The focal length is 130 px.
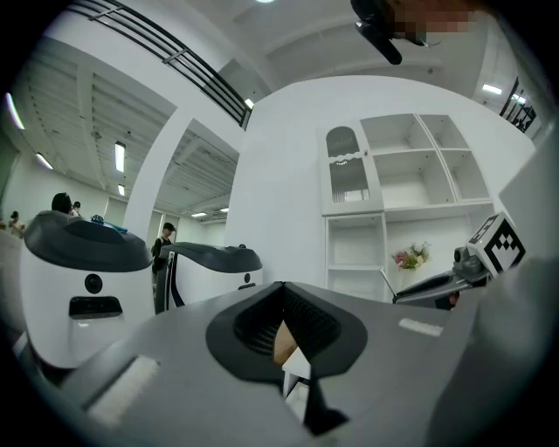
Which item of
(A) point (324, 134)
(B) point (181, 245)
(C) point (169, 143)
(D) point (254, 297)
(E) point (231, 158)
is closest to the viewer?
(D) point (254, 297)

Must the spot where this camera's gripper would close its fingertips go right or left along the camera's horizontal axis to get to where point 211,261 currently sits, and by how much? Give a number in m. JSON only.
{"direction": "left", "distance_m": 0.321}

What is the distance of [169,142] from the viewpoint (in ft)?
2.82

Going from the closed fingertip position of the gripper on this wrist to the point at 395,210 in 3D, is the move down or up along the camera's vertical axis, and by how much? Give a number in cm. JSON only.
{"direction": "up", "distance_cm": 10.0}

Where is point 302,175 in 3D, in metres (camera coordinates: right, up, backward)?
(0.171, 0.368, -1.021)

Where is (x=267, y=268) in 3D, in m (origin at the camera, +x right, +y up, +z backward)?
(-0.109, -0.374, -1.003)

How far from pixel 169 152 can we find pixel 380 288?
177.0 centimetres

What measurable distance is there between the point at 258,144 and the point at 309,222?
1.19m

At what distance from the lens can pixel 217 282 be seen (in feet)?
1.69

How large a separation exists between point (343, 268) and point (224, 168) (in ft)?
8.36

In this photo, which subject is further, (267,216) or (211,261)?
(267,216)

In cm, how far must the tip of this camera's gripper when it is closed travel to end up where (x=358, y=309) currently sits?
6.5

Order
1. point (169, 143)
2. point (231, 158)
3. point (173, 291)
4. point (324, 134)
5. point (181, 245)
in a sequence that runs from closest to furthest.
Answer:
1. point (173, 291)
2. point (181, 245)
3. point (324, 134)
4. point (169, 143)
5. point (231, 158)

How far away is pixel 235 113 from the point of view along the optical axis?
1745 mm

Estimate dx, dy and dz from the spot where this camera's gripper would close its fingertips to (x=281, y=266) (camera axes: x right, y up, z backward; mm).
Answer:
(-7, -284, -834)

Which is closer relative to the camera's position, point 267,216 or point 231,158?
point 267,216

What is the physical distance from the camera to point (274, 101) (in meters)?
1.60

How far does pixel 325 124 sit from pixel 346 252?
1.12 m

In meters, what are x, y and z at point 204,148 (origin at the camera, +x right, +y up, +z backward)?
(-1.225, 1.163, -1.773)

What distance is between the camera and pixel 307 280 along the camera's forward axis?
0.82m

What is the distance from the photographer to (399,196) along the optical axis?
65.0 centimetres

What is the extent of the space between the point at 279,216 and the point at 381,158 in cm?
79.9

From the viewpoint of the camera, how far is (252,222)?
1.19 metres

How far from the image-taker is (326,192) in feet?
2.13

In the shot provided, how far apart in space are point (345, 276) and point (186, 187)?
389.5 centimetres

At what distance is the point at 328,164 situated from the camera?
679 millimetres

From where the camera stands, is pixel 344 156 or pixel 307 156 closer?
pixel 344 156
